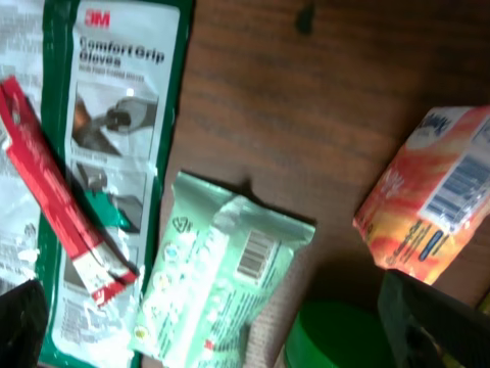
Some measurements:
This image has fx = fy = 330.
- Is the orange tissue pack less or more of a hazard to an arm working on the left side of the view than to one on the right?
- Less
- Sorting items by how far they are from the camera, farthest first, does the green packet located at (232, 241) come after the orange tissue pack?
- No
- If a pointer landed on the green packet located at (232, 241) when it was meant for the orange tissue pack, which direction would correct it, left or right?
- Right
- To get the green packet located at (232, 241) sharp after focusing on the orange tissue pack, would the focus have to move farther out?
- Yes
